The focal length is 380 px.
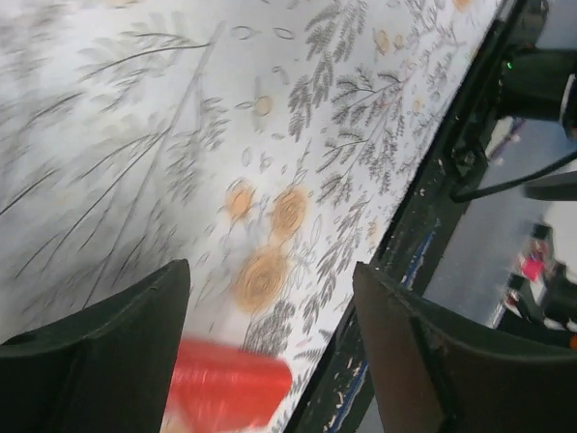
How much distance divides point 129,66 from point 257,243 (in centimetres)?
10.9

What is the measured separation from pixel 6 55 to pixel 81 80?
0.85 inches

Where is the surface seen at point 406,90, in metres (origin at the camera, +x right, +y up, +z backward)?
(0.082, 0.088, -0.268)

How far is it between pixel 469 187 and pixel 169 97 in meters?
0.35

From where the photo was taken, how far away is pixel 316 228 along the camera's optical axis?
244 mm

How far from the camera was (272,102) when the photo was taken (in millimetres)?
188

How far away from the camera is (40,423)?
5.9 cm

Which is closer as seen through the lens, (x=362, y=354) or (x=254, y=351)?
(x=254, y=351)

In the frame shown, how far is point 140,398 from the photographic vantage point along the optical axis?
3.86 inches

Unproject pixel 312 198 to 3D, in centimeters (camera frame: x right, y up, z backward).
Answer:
(1.4, 1.1, -23.2)

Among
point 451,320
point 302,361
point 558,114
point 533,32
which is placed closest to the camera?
point 451,320

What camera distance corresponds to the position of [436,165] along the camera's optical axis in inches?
13.47

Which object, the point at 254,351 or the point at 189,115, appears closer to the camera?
the point at 189,115

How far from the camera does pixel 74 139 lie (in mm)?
130

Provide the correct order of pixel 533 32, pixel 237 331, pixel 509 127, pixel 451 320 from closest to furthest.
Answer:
pixel 451 320, pixel 237 331, pixel 533 32, pixel 509 127

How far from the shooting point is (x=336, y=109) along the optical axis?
0.22m

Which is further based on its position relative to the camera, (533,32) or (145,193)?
(533,32)

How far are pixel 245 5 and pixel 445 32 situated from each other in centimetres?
18.5

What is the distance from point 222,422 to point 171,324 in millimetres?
102

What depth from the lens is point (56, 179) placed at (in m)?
0.13

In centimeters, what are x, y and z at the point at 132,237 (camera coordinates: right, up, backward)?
(-6.5, -0.9, -15.6)

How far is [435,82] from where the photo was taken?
0.964 ft

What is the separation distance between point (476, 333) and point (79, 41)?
14.3cm
